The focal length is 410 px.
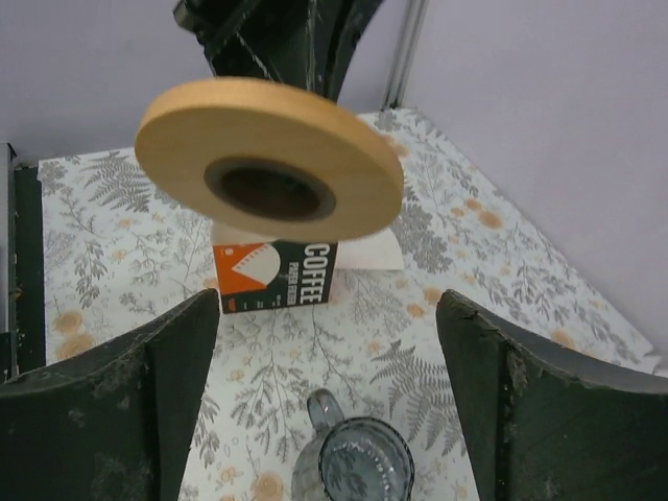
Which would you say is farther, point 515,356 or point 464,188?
point 464,188

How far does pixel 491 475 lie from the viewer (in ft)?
0.337

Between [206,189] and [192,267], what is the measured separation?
1.192 ft

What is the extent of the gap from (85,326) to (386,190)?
17.20 inches

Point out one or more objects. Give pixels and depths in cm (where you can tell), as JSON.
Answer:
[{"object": "ring", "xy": [269, 157]}, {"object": "filter box", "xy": [273, 277], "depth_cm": 46.1}]

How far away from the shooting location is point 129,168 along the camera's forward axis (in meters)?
0.643

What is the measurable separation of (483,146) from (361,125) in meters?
0.659

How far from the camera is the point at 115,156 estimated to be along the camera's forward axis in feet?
2.154

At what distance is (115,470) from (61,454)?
0.061ft

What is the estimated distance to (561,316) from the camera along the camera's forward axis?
22.01 inches

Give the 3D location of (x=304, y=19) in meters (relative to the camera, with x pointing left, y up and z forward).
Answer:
(0.013, 0.111, 0.193)

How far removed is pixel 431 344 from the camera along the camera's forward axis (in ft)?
1.659

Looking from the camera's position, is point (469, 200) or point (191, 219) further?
point (469, 200)

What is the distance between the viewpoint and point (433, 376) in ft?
1.571

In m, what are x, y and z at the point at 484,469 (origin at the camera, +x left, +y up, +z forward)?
(-0.040, -0.057, 0.107)

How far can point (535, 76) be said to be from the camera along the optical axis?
612 mm

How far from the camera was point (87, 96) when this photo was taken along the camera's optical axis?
2.114 ft

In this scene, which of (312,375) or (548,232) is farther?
(548,232)
